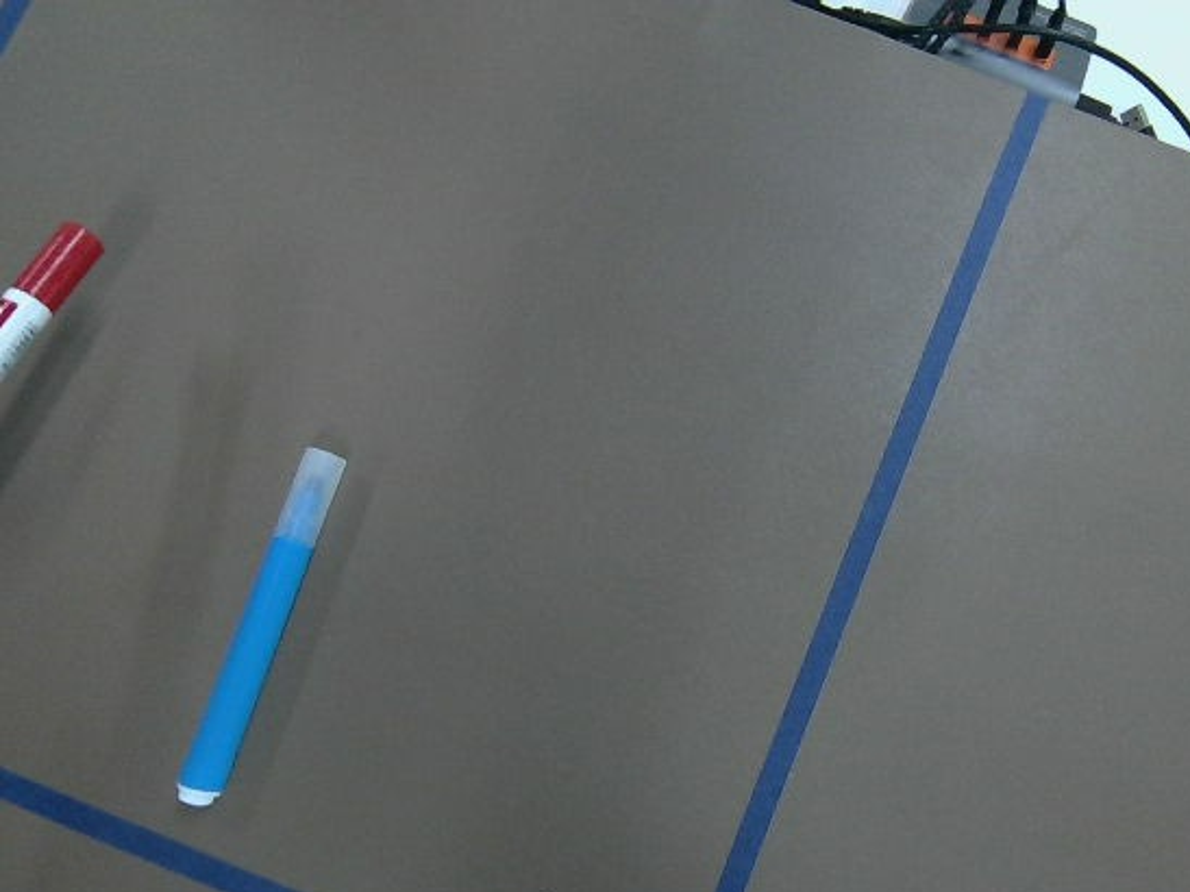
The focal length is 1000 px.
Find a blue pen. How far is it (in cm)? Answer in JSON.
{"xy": [209, 762], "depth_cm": 35.3}
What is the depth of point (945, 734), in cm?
37.6
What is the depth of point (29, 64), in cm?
40.3
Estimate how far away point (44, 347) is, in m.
0.385
